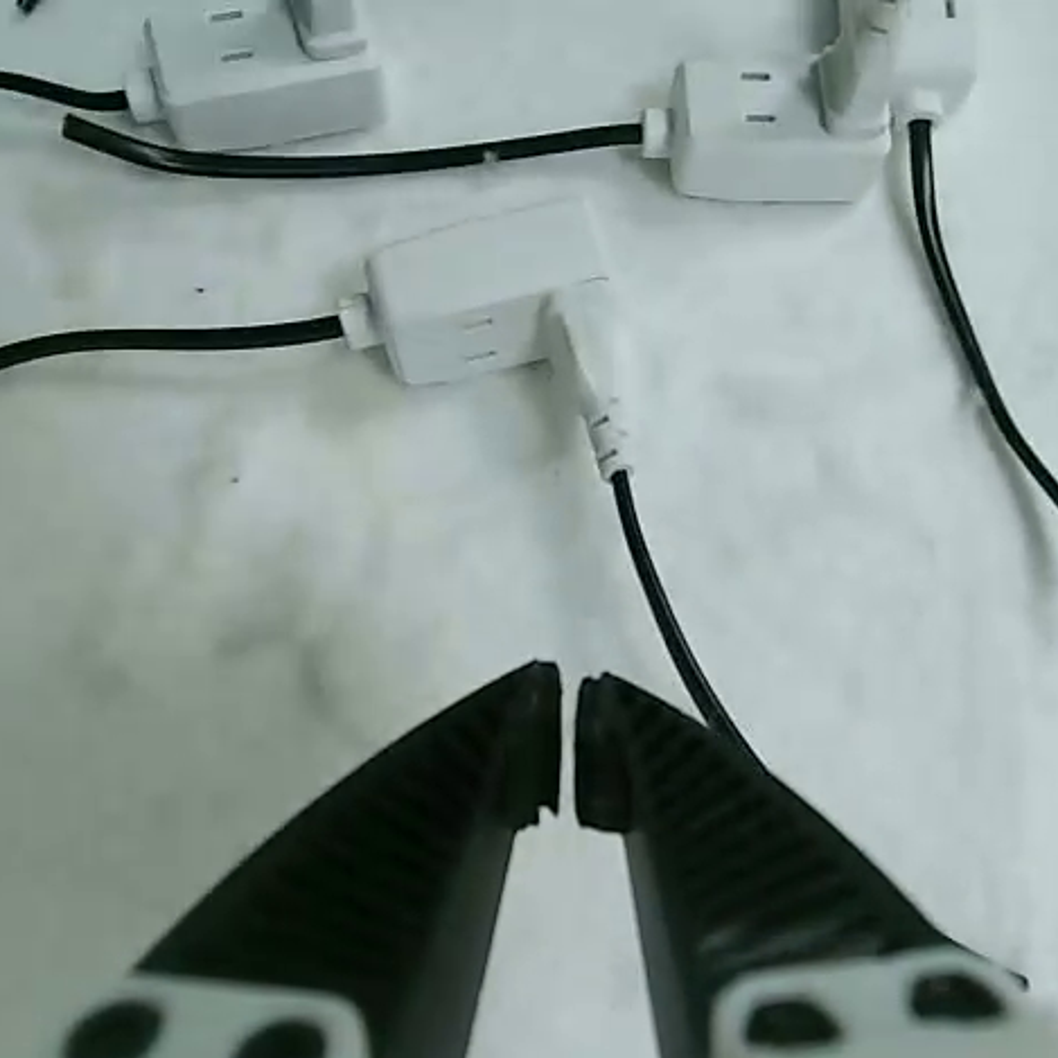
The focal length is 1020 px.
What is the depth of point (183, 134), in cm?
23.7
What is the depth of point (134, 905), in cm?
18.9
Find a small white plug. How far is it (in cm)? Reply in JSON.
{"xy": [256, 73], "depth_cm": 23.6}
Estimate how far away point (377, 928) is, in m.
0.09
